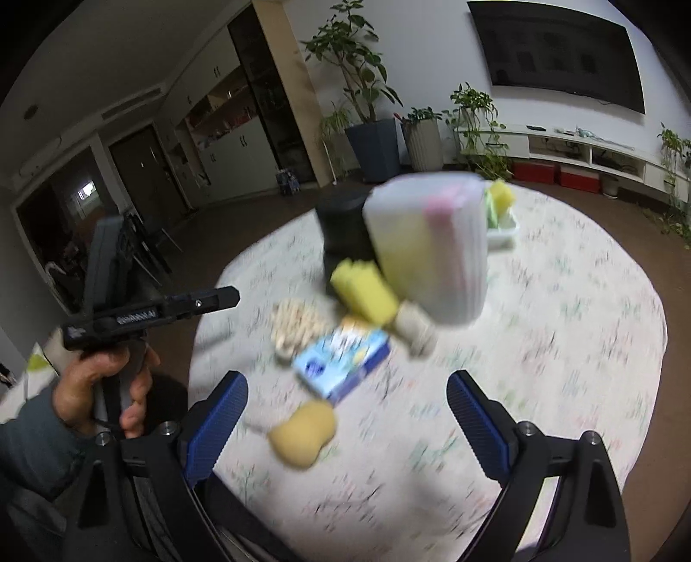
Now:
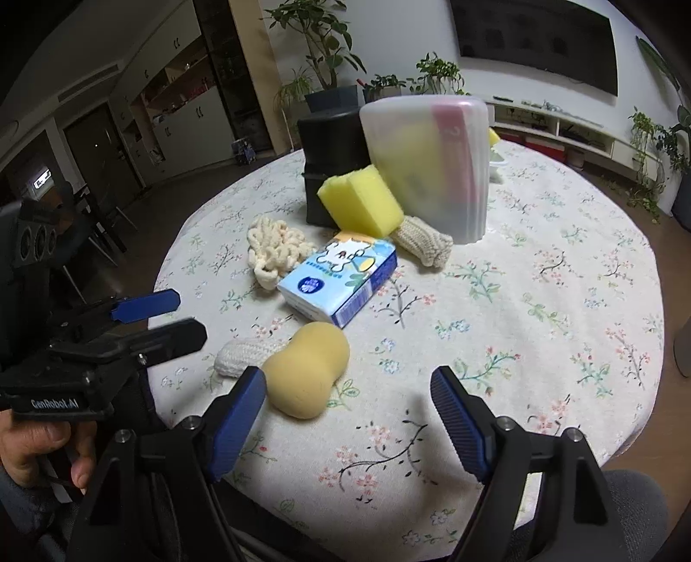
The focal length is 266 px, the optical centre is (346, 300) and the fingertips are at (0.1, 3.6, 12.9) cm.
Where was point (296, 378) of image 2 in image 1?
[293, 441]
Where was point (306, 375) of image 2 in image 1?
[300, 440]
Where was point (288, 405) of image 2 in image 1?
[287, 458]
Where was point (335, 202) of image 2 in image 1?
[343, 292]
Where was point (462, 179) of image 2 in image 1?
[452, 274]
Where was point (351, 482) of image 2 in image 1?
[322, 515]
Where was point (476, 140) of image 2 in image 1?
[466, 236]
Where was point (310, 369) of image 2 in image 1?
[303, 436]
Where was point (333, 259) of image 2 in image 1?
[335, 346]
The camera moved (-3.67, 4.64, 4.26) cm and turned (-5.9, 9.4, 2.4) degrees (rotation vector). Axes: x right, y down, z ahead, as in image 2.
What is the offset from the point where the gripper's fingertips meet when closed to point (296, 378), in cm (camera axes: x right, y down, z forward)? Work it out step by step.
Match in image 1: (293, 441)
Lens distortion: too large to triangulate
Depth by eye ≈ 12.3 cm
Right of the camera = (x - centre x) · depth / focal length = (296 - 346) · 12.3 / 266 = -2.3 cm
Down from the camera = (y - centre y) · depth / focal length = (378 - 300) · 12.3 / 266 = 3.6 cm
From the fingertips = (right, down, depth) - fingertips = (-2.3, 3.6, 12.3) - (0.1, 3.6, 12.9) = (-2.4, 0.0, -0.6) cm
Between the fingers? maybe
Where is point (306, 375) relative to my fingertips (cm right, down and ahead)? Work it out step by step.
Match in image 1: (300, 440)
Lens distortion: too large to triangulate
Depth by eye ≈ 12.3 cm
Right of the camera = (x - centre x) · depth / focal length = (306 - 346) · 12.3 / 266 = -1.8 cm
Down from the camera = (y - centre y) · depth / focal length = (375 - 300) · 12.3 / 266 = 3.5 cm
From the fingertips = (right, down, depth) - fingertips = (-1.8, 3.5, 12.3) - (0.1, 3.6, 12.9) = (-1.9, -0.1, -0.6) cm
Between the fingers? maybe
